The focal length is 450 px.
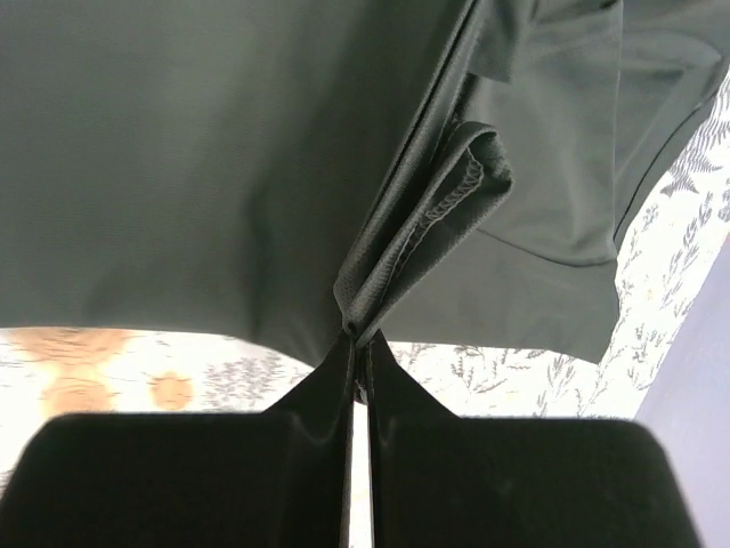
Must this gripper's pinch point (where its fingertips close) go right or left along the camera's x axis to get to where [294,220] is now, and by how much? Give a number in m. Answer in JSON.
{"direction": "left", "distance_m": 0.032}

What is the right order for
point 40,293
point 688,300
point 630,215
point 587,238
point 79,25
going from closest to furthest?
point 79,25, point 40,293, point 587,238, point 630,215, point 688,300

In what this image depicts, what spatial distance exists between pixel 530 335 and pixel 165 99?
10.13 inches

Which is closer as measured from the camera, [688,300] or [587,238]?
[587,238]

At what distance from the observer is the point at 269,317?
22.1 cm

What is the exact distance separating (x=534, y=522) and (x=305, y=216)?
0.191 meters

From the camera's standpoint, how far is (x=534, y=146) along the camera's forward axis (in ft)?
0.832

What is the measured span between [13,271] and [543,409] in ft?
1.163

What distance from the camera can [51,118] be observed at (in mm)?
161

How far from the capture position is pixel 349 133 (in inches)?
8.08

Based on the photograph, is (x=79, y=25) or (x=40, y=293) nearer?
(x=79, y=25)

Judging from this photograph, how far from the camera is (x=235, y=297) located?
212mm

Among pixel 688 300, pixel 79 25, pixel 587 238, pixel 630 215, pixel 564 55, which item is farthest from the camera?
pixel 688 300

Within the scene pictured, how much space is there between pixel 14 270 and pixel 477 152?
17.9cm

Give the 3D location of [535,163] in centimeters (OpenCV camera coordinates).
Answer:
(9.8, -6.7, 25.8)

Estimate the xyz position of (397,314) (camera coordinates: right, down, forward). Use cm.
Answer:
(1.9, 2.1, 26.1)

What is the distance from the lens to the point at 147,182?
182 millimetres

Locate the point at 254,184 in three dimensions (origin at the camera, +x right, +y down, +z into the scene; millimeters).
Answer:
(-49, -42, 200)

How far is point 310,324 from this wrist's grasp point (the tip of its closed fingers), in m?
0.080

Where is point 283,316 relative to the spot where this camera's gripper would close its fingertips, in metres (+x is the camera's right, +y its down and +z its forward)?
(-0.039, -0.001, 0.072)

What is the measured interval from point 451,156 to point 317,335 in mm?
122

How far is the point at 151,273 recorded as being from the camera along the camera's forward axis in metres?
0.194

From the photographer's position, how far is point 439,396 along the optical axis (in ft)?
0.991

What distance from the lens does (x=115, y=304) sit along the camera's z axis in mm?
192

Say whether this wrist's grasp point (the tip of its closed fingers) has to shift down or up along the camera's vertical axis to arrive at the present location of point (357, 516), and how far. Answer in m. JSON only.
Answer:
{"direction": "down", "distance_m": 0.025}

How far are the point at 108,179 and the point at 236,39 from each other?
7.5cm

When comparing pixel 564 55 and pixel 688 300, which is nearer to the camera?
pixel 564 55
